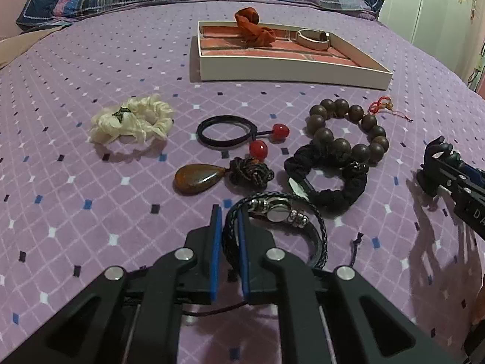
<question>If the black scrunchie at column 335, row 181 is tapped gently on its right side as the camera sees it, so it shifts a bit, are the brown pendant and the black scrunchie at column 335, row 181 further apart or closer together afterwards?
A. closer together
B. further apart</question>
<answer>A</answer>
<question>In standard image coordinates, where y grows downward, which of the cream scrunchie at column 133, row 124 or the brown pendant has the smaller y value?
A. the brown pendant
B. the cream scrunchie</question>
<answer>B</answer>
<question>If a card slides sideways across the lens and the black scrunchie at column 335, row 181 is still visible after the brown pendant is hidden, which side did the card come from, right or left?
A. left
B. right</question>
<answer>A</answer>
